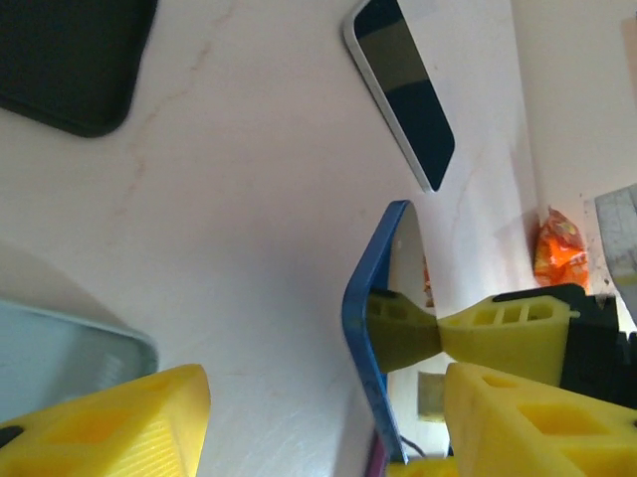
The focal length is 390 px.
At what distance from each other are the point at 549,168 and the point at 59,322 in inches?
25.09

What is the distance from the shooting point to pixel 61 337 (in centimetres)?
12.6

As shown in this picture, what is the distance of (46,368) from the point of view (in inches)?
4.84

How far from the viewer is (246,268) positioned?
184 mm

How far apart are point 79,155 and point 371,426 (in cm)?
22.0

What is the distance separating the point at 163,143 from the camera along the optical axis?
0.157 metres

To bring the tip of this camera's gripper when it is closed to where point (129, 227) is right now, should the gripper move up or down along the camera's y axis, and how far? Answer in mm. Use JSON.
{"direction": "up", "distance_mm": 39}

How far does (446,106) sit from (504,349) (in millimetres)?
254

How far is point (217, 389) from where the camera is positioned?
0.554ft

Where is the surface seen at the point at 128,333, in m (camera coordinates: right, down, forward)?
(-0.069, 0.035, 0.140)

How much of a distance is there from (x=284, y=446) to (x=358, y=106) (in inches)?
8.08

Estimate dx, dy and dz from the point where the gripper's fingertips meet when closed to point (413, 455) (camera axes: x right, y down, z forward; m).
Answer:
(0.033, 0.046, 0.050)

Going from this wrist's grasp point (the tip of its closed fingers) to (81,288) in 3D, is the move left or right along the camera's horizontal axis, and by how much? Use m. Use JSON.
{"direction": "left", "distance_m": 0.083}

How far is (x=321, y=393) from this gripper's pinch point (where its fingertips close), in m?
0.132

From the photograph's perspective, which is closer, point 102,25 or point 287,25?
point 102,25

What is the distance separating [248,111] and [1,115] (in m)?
0.098

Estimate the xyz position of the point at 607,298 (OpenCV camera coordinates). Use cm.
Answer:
(12.3, 2.6, 16.5)

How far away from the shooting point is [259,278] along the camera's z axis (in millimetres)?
189

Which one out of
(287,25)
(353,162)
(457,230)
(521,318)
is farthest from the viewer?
(457,230)

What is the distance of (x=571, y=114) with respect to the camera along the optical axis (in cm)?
54.7

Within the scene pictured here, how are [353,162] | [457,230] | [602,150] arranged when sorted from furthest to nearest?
[602,150], [457,230], [353,162]

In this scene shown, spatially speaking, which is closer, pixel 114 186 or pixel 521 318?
pixel 114 186

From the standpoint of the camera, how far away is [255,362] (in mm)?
184

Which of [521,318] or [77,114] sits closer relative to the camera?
[77,114]

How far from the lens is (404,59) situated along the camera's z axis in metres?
0.286

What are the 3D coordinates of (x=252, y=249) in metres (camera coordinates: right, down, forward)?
(-0.032, 0.006, 0.187)

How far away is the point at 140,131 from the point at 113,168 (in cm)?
1.9
